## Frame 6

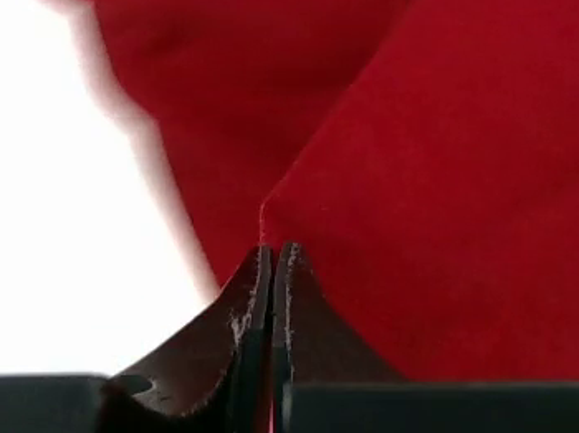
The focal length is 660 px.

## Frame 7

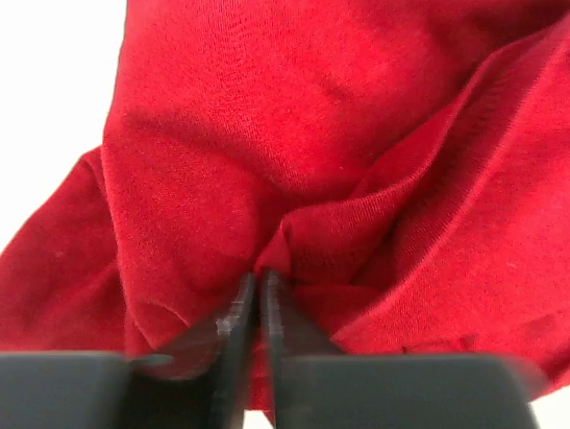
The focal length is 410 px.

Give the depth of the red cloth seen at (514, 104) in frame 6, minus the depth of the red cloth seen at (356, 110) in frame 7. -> 7.5 centimetres
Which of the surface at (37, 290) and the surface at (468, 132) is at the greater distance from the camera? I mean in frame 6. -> The surface at (37, 290)
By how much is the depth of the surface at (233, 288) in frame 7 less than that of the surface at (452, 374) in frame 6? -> 8.8 centimetres
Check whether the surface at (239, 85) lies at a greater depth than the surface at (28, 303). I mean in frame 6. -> Nope
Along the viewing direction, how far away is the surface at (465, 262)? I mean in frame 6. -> 21.0 centimetres
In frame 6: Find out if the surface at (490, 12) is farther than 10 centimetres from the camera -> Yep
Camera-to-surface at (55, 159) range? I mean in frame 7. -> 16.9 centimetres
